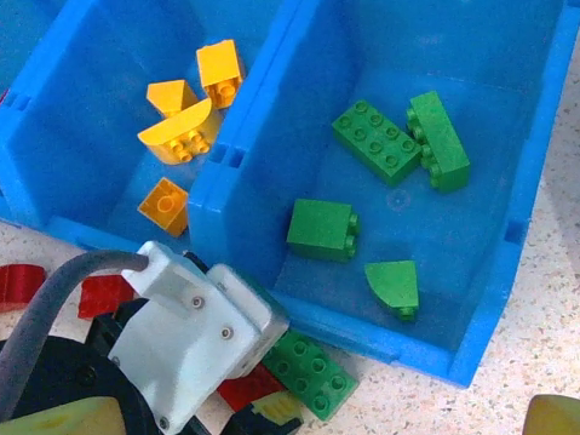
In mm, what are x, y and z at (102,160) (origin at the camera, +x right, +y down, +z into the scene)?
(-141, -42, 367)

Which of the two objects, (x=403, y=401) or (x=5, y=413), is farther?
(x=403, y=401)

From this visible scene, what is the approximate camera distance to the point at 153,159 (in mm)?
403

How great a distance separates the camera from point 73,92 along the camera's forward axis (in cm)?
33.0

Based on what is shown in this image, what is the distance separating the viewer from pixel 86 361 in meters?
0.145

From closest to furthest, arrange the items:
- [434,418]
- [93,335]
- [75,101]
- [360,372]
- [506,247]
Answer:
[506,247] < [93,335] < [434,418] < [360,372] < [75,101]

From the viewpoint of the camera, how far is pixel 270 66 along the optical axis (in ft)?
0.892

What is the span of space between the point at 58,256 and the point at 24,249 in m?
0.035

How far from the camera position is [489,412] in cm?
27.5

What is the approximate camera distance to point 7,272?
1.224 ft

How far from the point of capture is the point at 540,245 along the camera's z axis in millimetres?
306

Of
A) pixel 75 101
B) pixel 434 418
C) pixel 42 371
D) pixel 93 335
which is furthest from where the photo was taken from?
pixel 75 101

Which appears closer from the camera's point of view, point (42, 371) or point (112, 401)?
point (112, 401)

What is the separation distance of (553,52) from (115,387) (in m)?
0.247

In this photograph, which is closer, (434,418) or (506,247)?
(506,247)

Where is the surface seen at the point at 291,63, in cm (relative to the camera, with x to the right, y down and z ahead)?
(0.1, -8.6, 27.2)

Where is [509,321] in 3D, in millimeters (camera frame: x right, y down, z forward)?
(141, 67, 293)

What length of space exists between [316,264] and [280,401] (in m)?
0.100

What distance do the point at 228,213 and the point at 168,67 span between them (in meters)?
0.212

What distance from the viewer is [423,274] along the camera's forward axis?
31.4cm

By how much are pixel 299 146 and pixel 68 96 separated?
6.22 inches

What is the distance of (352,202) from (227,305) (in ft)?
0.577

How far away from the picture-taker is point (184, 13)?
407 millimetres
